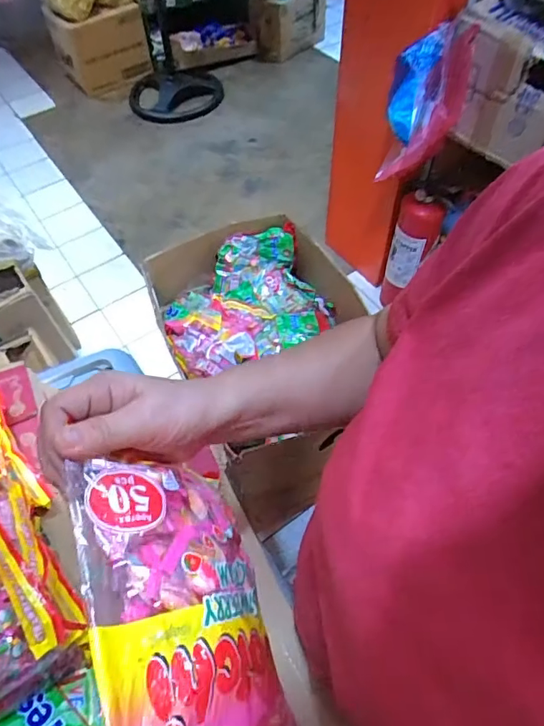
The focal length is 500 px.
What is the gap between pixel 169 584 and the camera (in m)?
0.271

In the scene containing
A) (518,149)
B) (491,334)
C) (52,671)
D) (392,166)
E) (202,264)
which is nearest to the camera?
(491,334)

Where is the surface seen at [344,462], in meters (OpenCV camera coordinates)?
(0.048, 0.066, 0.326)

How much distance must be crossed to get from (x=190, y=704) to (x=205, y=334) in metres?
0.670

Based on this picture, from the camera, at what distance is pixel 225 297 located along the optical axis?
984 mm

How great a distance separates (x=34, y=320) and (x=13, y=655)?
1.031 meters

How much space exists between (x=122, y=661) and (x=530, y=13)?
1.329 metres

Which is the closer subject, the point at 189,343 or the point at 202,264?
the point at 189,343

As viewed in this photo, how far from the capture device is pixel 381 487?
0.924 feet

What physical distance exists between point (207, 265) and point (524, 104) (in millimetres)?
763

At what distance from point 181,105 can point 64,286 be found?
1106 millimetres

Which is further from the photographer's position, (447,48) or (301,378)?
(447,48)

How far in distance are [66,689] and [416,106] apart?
1.232 meters

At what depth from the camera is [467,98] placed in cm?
112.4

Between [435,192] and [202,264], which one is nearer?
[202,264]

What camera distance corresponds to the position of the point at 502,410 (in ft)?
0.797

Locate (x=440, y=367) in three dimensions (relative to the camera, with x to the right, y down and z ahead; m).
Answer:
(0.094, 0.003, 0.277)

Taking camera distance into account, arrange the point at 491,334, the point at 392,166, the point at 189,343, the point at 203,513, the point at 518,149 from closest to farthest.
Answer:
the point at 491,334 → the point at 203,513 → the point at 189,343 → the point at 518,149 → the point at 392,166

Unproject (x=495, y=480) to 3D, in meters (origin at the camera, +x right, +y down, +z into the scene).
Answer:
(0.107, 0.056, 0.239)

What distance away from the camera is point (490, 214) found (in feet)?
0.893

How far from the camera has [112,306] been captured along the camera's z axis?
5.856 ft

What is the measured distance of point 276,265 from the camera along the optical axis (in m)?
0.993

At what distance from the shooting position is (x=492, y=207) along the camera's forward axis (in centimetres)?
27.2
